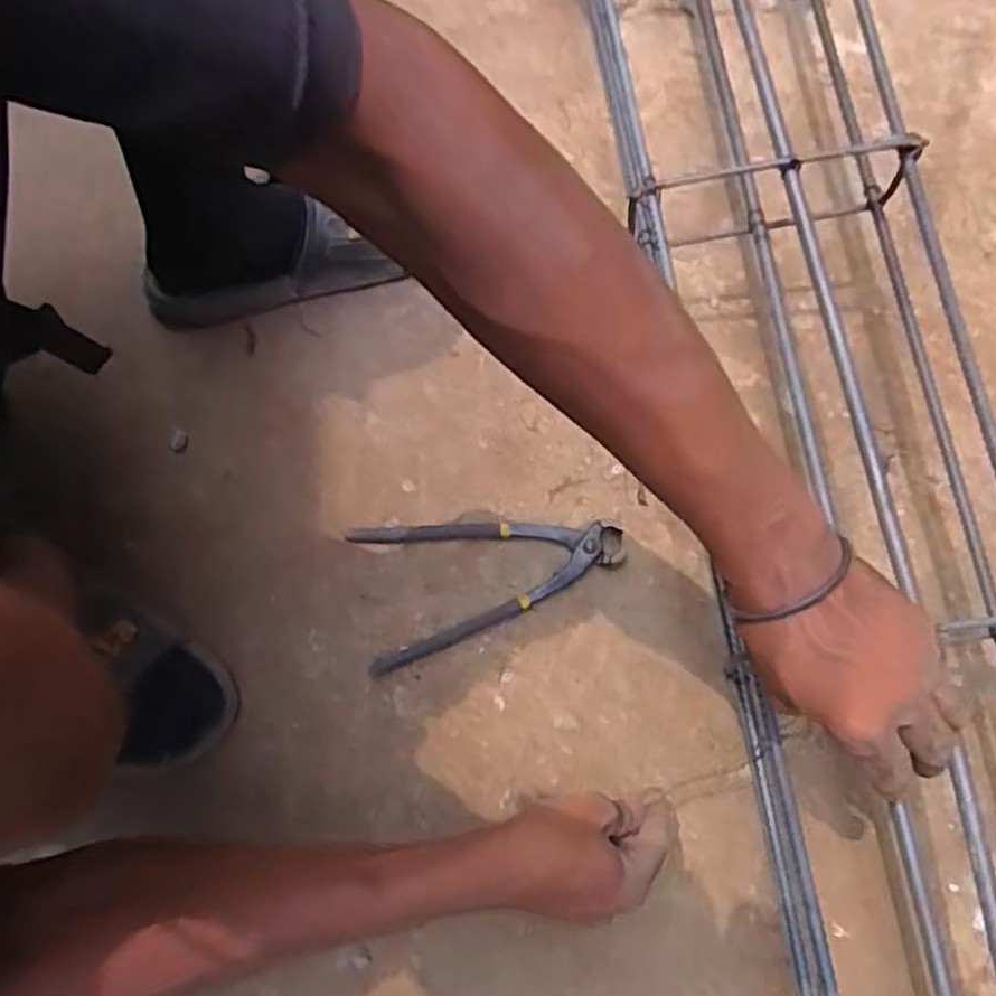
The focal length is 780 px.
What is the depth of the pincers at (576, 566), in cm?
59.5
